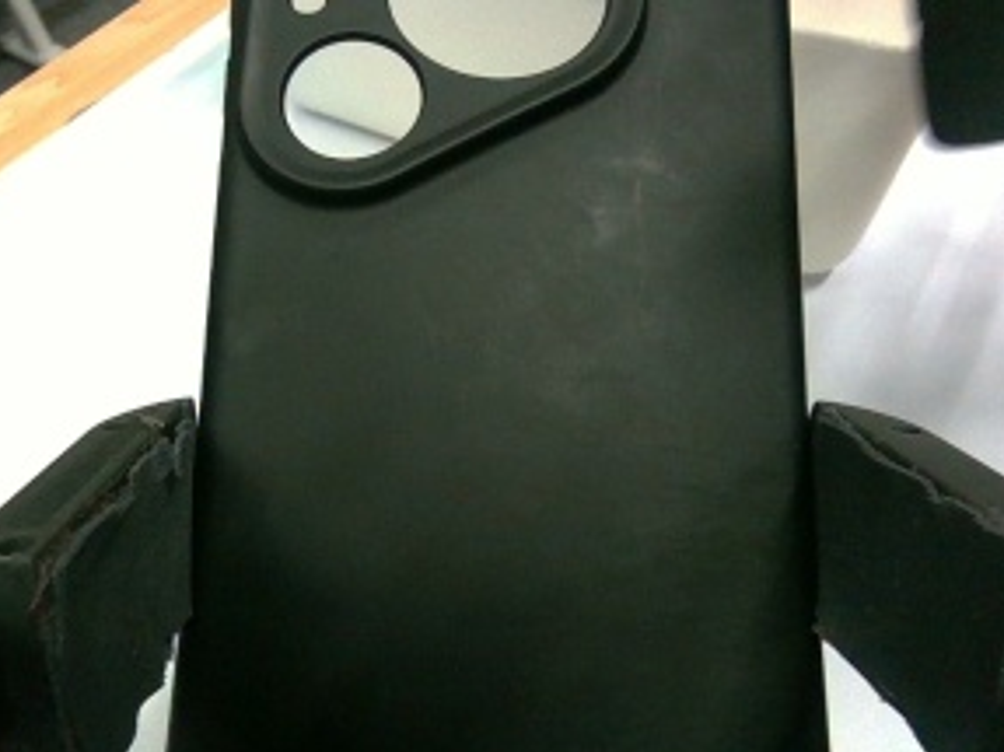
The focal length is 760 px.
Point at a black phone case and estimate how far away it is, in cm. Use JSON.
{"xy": [502, 645], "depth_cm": 9.0}
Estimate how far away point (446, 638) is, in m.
0.091
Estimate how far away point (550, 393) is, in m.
0.094
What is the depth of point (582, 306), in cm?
9.6
